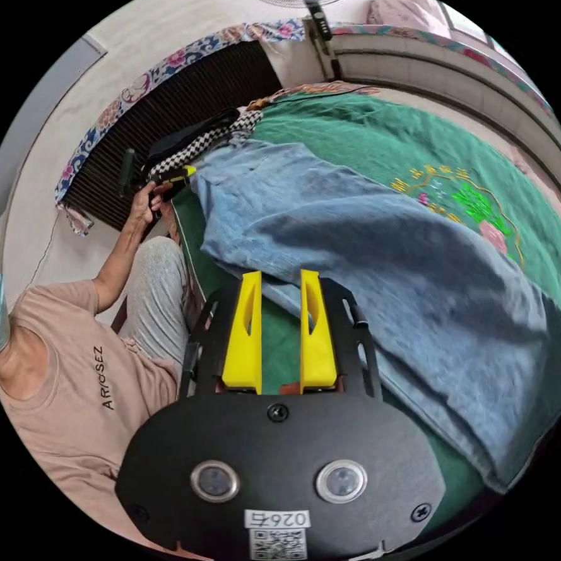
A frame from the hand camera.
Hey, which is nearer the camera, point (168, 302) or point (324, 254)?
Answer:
Of point (168, 302) and point (324, 254), nearest the camera position is point (324, 254).
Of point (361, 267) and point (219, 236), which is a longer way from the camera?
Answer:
Between point (361, 267) and point (219, 236), the more distant from the lens is point (219, 236).
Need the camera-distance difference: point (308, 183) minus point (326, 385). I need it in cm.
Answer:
Along the optical axis, point (308, 183) lies beyond point (326, 385) by 25.9 centimeters.
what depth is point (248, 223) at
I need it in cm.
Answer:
The depth of point (248, 223) is 33.4 centimeters.
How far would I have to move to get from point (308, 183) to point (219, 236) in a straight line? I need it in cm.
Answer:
The distance separating point (308, 183) and point (219, 236) is roughly 20.4 centimeters.
